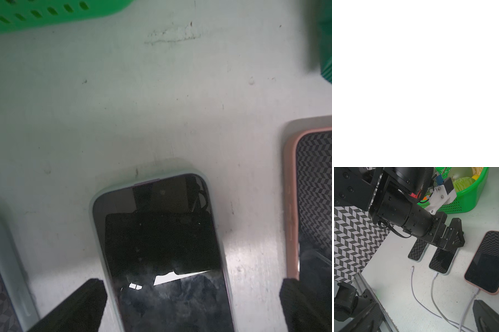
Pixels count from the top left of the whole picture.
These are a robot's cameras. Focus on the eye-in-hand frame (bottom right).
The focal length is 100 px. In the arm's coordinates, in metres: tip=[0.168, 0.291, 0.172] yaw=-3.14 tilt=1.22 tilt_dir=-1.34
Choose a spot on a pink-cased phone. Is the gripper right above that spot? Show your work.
Pink-cased phone: pixel (491, 261)
Spot straight below the gripper: (458, 320)
Offset right in the image ≈ 0.103 m
Offset up in the image ≈ 0.100 m
Image right, in the arm's axes = (cos(yaw), sin(yaw)) = (cos(-3.14), sin(-3.14)) = (-1.000, -0.002)
Image up, in the arm's axes = (-sin(yaw), cos(yaw)) = (0.002, -1.000)
Move = offset right × image right + offset up × image up = 0.103 × (-1.000, -0.002) + 0.100 × (0.002, -1.000) = (-0.103, -0.100) m
Goal = tip + move = (0.168, 0.291) + (-0.103, -0.100) = (0.065, 0.191) m
Length of the move = √((-0.103)² + (-0.100)²) = 0.144 m
Lined up (within 0.02 m)? 0.144 ≥ 0.02, so no
